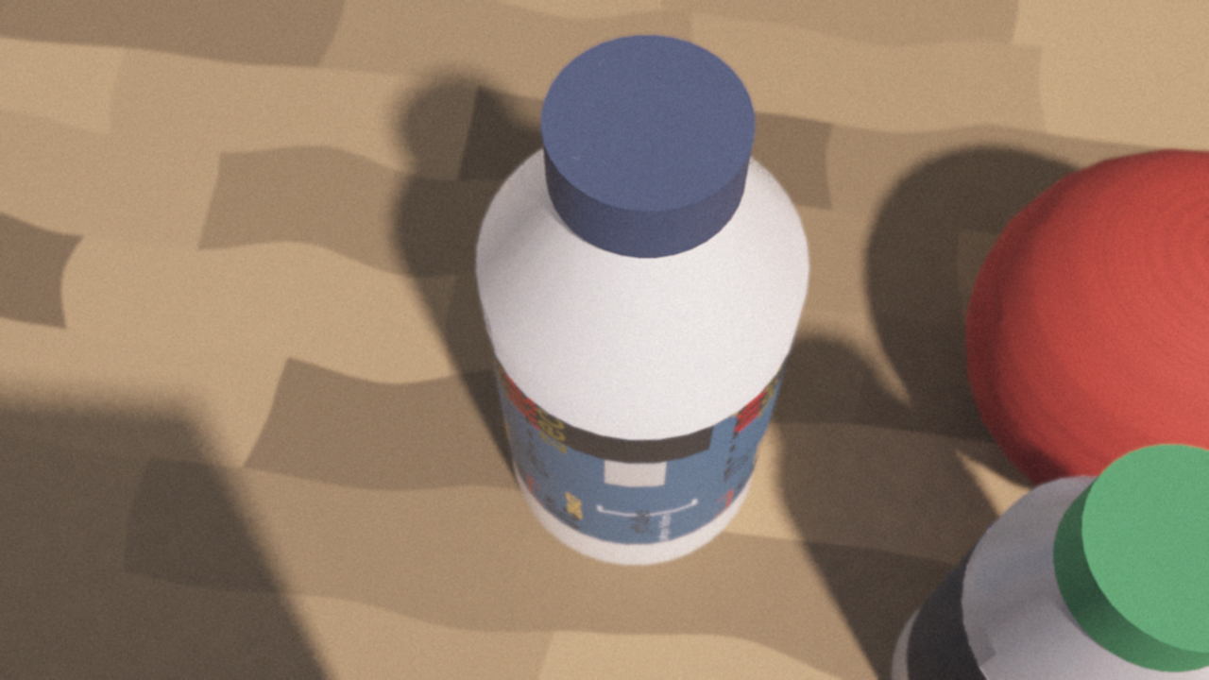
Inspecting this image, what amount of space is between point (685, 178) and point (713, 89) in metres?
0.016

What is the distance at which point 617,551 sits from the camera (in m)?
0.272

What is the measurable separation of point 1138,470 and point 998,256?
0.086 m

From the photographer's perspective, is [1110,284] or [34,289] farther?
[34,289]

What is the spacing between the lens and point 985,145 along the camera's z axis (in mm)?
328

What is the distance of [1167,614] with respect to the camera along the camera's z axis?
0.172 meters

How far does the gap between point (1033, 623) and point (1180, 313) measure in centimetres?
7.0

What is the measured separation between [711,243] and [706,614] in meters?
0.115

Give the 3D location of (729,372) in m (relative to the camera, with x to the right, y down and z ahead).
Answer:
(0.020, 0.005, 0.200)

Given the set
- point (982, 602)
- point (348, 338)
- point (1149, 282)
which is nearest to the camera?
point (982, 602)

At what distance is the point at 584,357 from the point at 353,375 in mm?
118

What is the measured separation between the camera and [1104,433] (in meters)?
0.235

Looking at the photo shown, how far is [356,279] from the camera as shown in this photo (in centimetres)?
31.2

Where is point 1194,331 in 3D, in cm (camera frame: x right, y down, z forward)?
(10.5, -0.1, 22.6)

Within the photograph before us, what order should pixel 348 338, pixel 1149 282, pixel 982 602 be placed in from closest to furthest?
pixel 982 602 → pixel 1149 282 → pixel 348 338

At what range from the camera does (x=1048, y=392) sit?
24.1cm

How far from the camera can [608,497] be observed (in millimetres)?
240

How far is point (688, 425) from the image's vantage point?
20.9cm

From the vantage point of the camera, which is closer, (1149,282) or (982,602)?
(982,602)

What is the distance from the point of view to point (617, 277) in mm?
187

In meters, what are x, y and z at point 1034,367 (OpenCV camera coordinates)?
(0.082, 0.005, 0.242)

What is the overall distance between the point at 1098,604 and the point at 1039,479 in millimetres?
84
